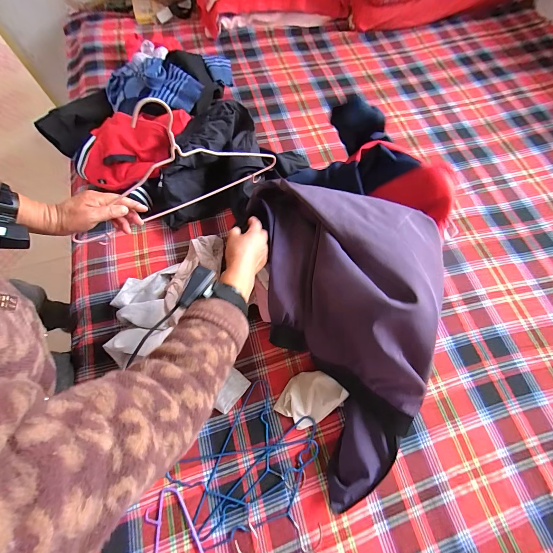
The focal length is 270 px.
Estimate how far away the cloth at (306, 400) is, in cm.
56.0
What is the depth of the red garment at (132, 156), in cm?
72.2
